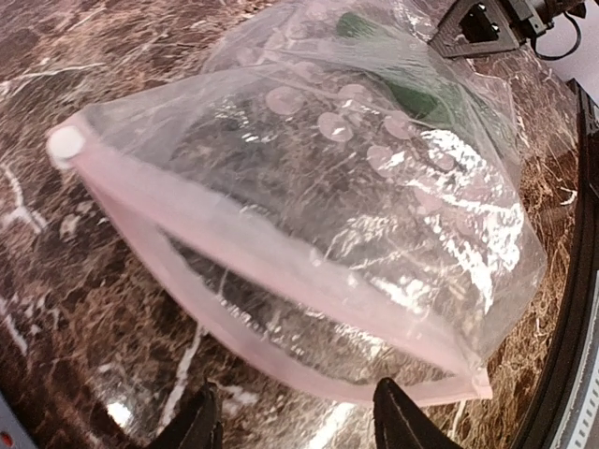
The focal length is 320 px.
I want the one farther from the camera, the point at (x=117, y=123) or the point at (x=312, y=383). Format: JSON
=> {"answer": "point at (x=117, y=123)"}
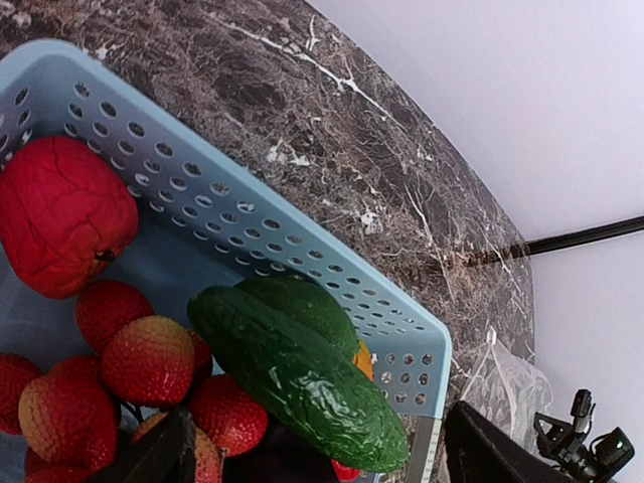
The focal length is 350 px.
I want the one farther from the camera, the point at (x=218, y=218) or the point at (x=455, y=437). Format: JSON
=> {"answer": "point at (x=218, y=218)"}
